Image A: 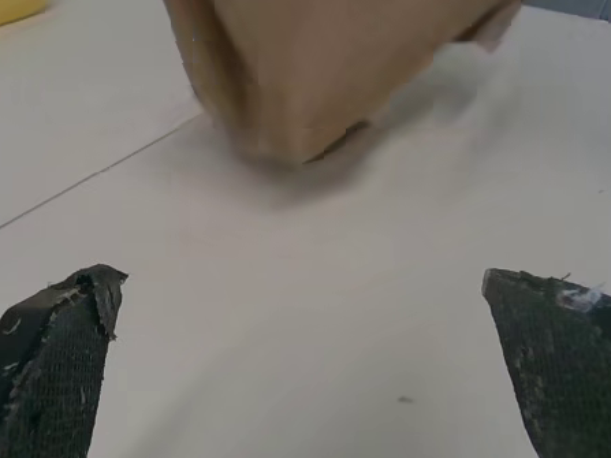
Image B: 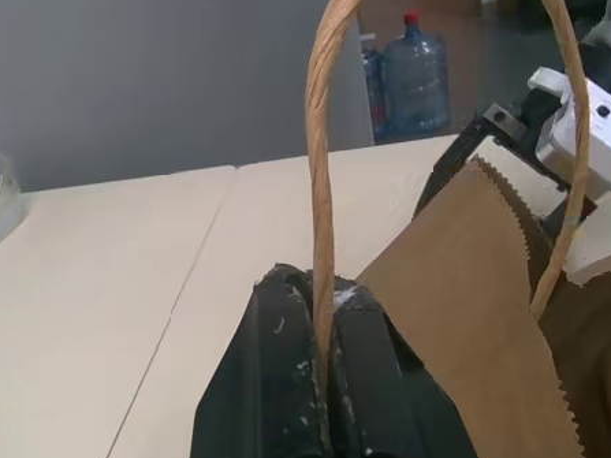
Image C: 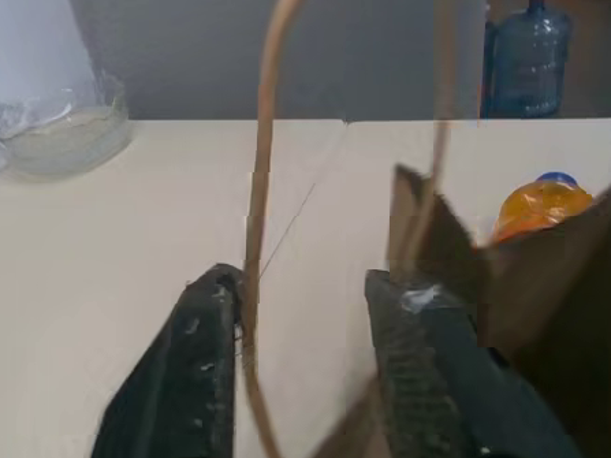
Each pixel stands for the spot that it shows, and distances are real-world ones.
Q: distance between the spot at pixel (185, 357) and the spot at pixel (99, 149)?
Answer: around 58.9 centimetres
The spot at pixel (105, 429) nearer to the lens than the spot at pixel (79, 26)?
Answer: yep
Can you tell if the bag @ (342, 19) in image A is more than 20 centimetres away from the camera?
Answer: yep
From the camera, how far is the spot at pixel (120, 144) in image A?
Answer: around 35.0 centimetres
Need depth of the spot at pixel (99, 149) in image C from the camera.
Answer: around 60.5 centimetres
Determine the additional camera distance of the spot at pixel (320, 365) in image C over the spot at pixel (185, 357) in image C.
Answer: around 24.6 centimetres
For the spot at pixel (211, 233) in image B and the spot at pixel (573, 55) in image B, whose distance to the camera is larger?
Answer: the spot at pixel (211, 233) in image B
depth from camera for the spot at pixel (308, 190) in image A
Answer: around 31.6 centimetres
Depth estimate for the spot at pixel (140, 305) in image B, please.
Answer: around 42.8 centimetres
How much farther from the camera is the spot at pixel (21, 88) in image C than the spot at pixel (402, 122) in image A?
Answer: 28.0 centimetres
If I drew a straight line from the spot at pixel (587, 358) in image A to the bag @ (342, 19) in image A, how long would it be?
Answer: around 21.8 centimetres
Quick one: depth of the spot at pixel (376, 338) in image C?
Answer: around 9.1 centimetres
